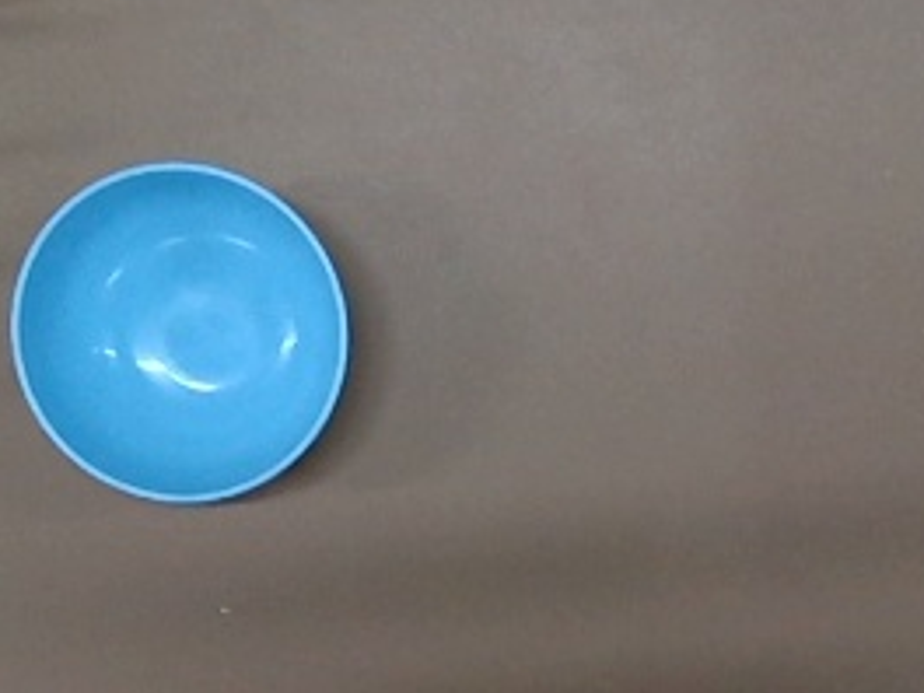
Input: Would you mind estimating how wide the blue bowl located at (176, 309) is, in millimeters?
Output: 137 mm
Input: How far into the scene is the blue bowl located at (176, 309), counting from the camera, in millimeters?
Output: I'd estimate 576 mm.
